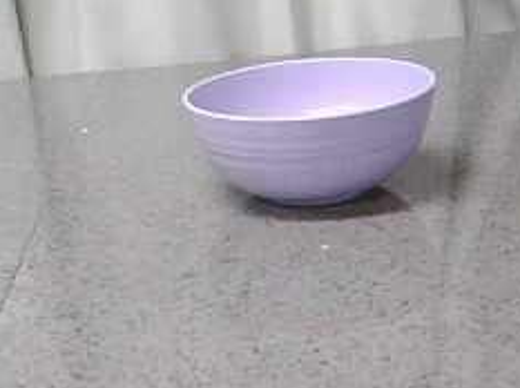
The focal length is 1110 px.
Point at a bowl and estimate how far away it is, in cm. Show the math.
Pixel: (297, 132)
Edge pixels: (195, 131), (422, 131)
Span in the image = 422 - 195 = 227 px
True span: about 11.4 cm
Distance = focal length * true span / span in the image = 1110 * 11.4 / 227 = 55.7 cm
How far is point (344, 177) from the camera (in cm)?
55.0
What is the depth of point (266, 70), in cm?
64.1
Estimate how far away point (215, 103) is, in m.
0.617
